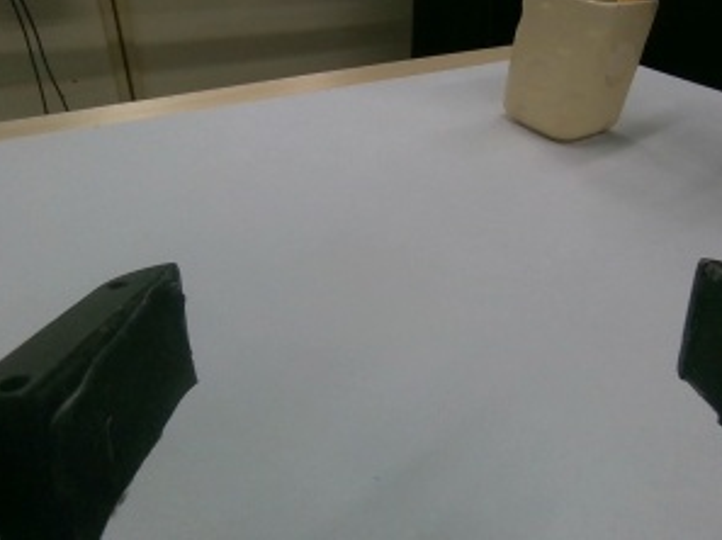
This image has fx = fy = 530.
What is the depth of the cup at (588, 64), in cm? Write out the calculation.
Actual span ≈ 10.0 cm
Edge pixels: (516, 39), (633, 80)
Span in the image = √((633 − 516)² + (80 − 39)²) = 124 px
Distance = focal length × actual span ÷ span in the image = 530 × 10.0 ÷ 124 = 42.7 cm
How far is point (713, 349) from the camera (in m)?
0.09
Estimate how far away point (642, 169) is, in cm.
40.7
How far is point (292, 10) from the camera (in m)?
1.58
